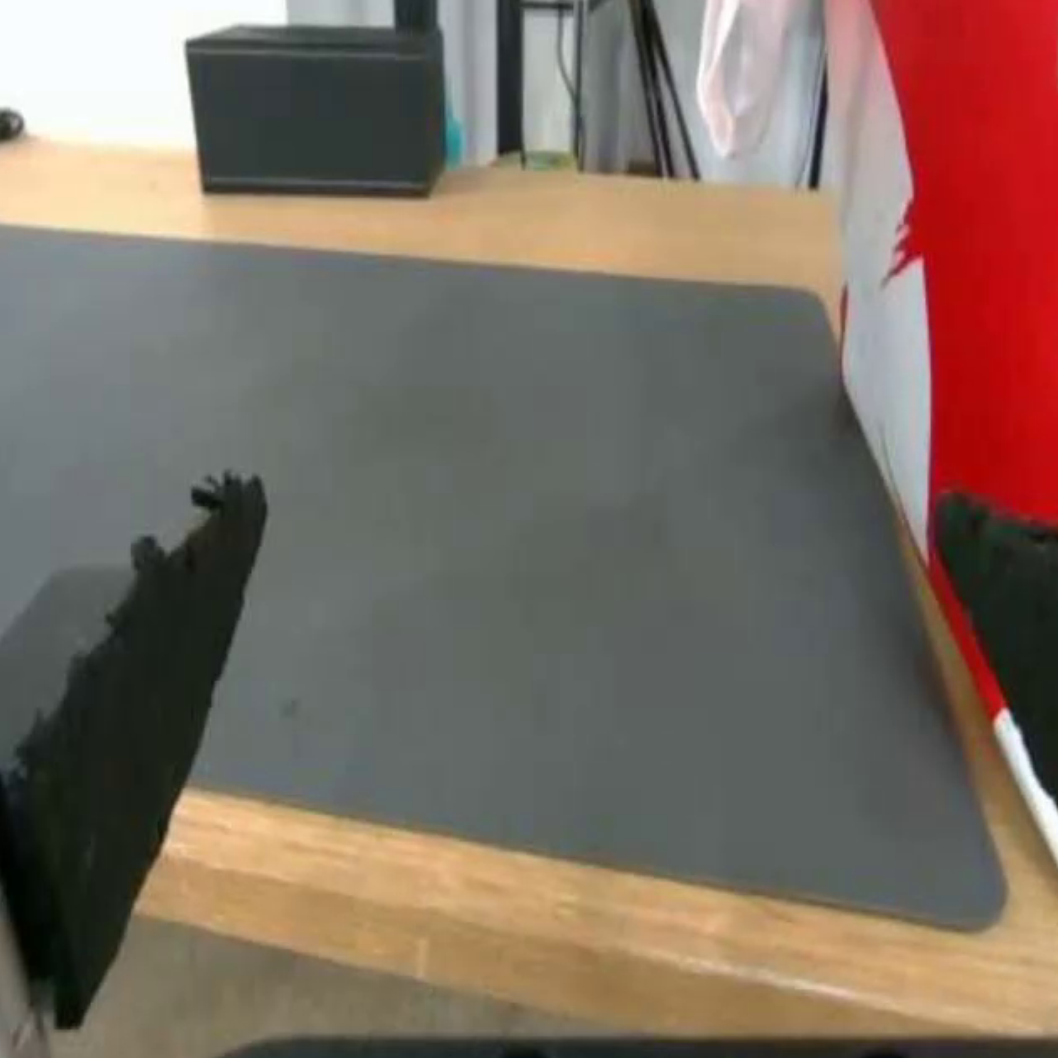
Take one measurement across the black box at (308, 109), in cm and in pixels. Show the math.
True size ~ 21.1 cm
Endpoints: (194, 108), (444, 112)
Apparent size = sqrt((444 - 194)**2 + (112 - 108)**2) = 250 px
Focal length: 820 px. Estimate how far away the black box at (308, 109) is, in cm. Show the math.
Distance = focal length * true size / apparent size = 820 * 21.1 / 250 = 69.2 cm
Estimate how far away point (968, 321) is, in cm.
21.2
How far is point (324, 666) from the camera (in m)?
0.28
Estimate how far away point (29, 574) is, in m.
0.31
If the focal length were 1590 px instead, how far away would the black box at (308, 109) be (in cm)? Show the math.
Distance = focal length * true size / apparent size = 1590 * 21.1 / 250 = 134.2 cm
